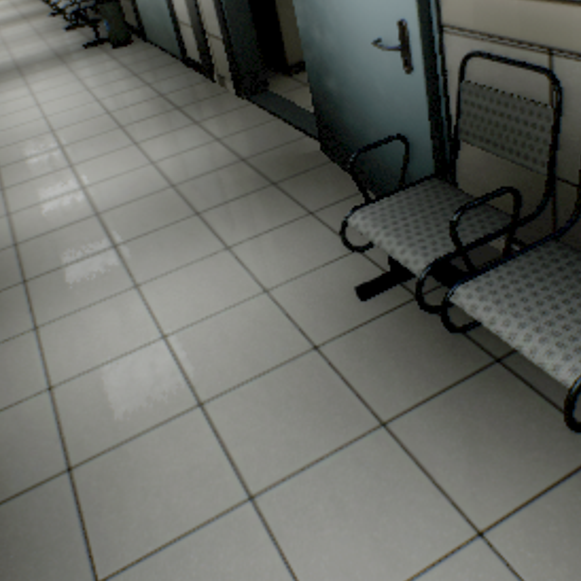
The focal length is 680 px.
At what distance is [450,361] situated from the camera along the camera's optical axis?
101 inches

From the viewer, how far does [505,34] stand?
236cm

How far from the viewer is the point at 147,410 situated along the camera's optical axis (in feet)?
8.86

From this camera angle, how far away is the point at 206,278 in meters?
3.37

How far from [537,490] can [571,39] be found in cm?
141

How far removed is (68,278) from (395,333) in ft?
6.02

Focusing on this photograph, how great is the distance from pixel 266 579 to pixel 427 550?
46 centimetres

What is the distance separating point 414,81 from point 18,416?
2100 mm

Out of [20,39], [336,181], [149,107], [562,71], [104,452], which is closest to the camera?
[562,71]

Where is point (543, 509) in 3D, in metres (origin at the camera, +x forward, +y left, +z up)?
(2.03, -0.72, -0.61)

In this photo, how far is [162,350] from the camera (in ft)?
9.78

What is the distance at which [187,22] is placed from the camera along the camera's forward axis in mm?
6151

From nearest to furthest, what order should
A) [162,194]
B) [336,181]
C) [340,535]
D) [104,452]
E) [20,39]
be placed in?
[340,535] → [104,452] → [336,181] → [162,194] → [20,39]

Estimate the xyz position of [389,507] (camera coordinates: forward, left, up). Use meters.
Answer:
(2.14, -0.30, -0.63)

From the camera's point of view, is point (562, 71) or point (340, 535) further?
point (562, 71)

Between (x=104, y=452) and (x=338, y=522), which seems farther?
(x=104, y=452)

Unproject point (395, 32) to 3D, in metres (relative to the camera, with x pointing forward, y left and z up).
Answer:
(2.71, -0.44, 1.09)

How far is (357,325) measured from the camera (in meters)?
2.85

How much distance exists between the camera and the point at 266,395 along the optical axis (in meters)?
2.63

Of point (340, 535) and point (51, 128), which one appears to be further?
point (51, 128)

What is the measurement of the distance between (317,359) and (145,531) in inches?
34.4

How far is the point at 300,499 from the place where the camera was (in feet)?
7.33

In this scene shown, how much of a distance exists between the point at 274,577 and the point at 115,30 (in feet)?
24.2
